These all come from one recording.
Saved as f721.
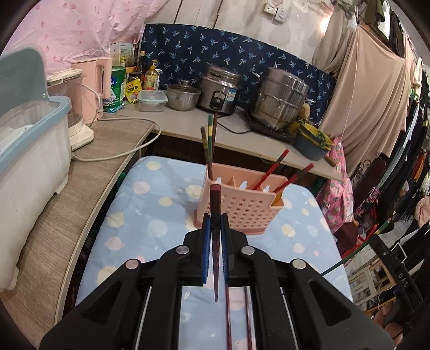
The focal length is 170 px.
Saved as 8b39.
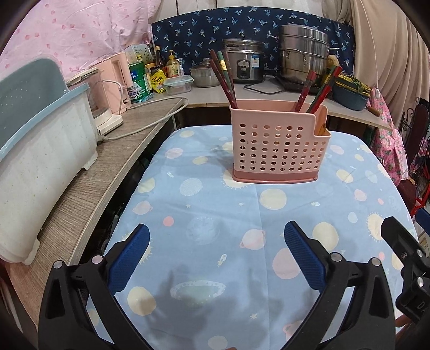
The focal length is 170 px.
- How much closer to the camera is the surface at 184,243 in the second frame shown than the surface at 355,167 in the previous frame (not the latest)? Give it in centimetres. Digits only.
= 85.6
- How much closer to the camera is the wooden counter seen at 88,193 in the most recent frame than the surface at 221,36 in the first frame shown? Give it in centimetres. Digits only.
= 54.2
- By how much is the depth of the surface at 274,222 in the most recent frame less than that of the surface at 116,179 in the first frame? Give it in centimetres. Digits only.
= 9.0
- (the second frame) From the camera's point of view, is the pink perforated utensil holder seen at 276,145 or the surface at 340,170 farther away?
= surface at 340,170
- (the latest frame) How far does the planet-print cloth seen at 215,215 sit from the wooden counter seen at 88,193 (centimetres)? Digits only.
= 23.8
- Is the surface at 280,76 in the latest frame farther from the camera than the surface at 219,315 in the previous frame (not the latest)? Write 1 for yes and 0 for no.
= 1
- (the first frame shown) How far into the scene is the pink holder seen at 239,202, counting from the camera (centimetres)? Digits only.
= 30.9
